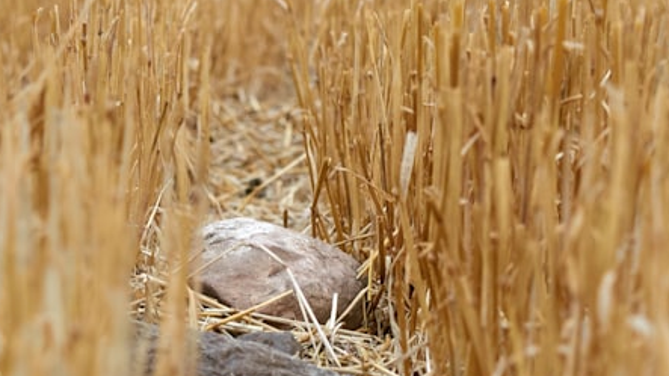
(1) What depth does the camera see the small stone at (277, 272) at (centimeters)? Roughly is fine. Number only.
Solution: 150
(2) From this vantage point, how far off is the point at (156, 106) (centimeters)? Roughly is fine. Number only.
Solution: 148
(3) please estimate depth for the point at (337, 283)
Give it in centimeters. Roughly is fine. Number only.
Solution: 151
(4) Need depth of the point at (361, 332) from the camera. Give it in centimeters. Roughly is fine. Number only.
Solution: 148
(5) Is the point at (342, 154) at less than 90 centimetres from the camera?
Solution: no
